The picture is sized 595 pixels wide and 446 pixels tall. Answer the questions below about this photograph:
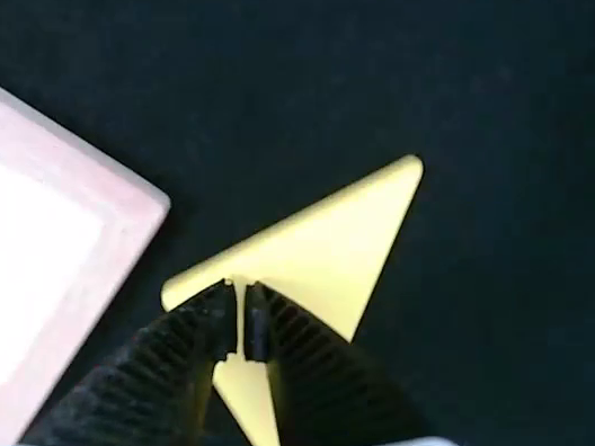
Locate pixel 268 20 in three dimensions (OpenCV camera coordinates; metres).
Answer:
(-0.006, -0.045, 0.114)

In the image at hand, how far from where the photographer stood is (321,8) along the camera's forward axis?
0.115m

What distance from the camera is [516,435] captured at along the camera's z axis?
0.529 ft

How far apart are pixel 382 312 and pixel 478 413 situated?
1.89 inches

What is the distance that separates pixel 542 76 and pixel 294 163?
63 mm

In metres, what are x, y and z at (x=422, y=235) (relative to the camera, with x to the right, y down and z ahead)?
(0.032, 0.003, 0.135)

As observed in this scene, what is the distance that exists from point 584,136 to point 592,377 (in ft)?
0.244

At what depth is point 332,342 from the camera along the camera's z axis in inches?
4.22

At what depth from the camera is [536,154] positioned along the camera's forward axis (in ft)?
0.437

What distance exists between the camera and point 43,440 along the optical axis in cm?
7.9

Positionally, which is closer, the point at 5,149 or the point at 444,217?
the point at 5,149

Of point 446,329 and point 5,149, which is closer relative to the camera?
point 5,149

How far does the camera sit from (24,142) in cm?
11.0

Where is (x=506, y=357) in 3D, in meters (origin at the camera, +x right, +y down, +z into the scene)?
(0.060, 0.039, 0.151)

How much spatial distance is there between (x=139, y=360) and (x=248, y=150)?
0.176 feet

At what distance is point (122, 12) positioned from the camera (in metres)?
0.109

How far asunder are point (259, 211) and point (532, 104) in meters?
0.071

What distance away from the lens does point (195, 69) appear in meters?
0.114

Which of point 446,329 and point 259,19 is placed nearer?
point 259,19

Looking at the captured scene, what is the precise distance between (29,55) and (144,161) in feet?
0.106

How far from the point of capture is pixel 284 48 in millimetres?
116
